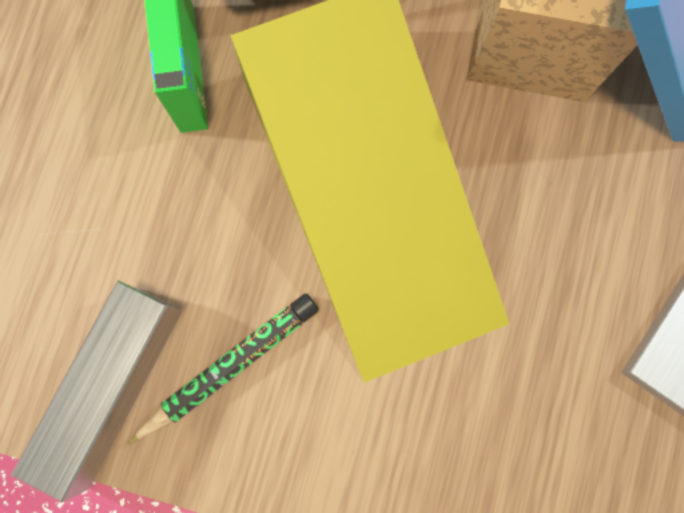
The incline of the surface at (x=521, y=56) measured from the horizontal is 90 degrees.
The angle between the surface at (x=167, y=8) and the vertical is 89 degrees.
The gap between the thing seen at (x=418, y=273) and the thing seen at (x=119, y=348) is 6 cm.
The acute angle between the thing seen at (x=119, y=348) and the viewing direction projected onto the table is 22 degrees.
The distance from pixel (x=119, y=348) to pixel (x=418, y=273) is 12 cm.
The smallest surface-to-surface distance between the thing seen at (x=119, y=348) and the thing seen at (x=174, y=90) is 7 cm.
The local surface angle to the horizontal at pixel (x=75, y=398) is 0 degrees.
